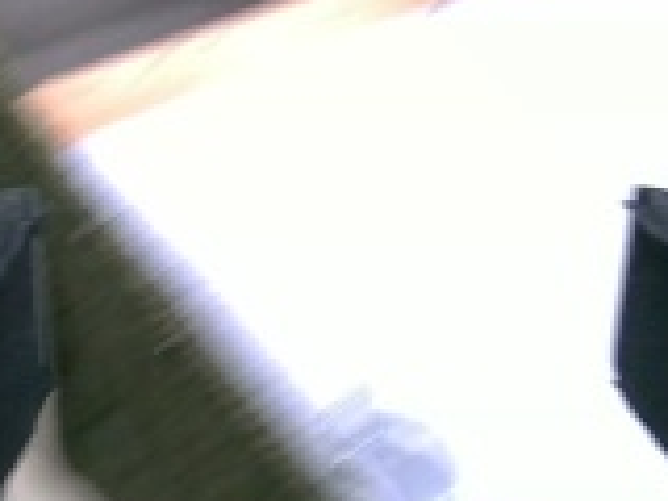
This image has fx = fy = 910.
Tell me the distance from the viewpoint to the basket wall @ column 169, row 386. Around 24.1 centimeters.
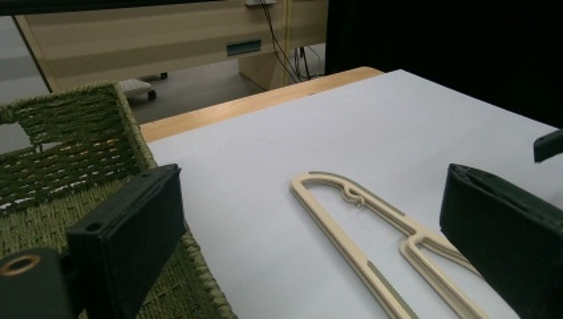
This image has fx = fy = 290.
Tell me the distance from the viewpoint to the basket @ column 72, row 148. Around 30.9 centimeters.
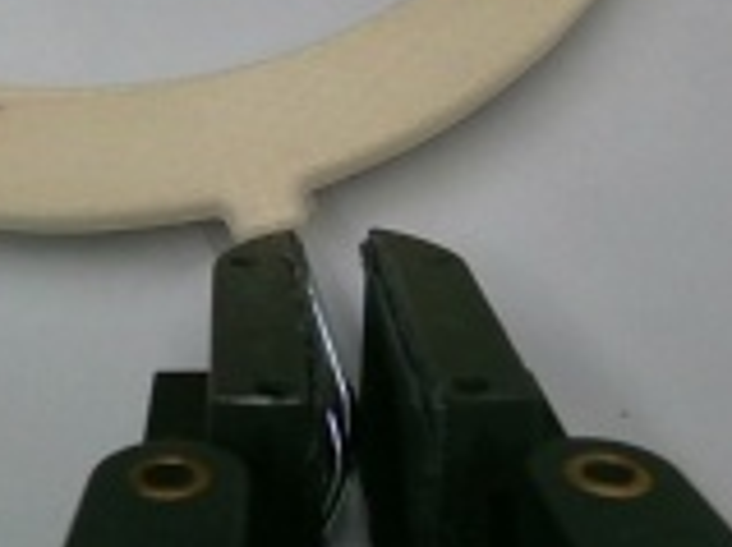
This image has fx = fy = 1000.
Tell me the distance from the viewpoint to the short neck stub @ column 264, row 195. Around 11.0 centimeters.
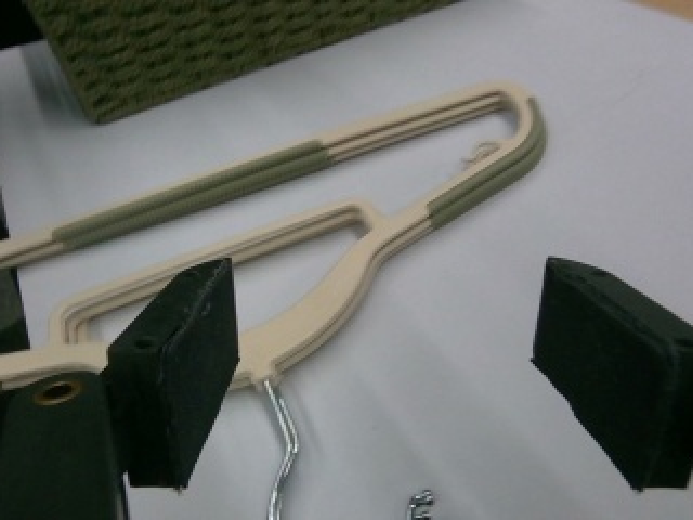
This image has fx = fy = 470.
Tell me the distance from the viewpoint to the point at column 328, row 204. Around 24.2 centimeters.
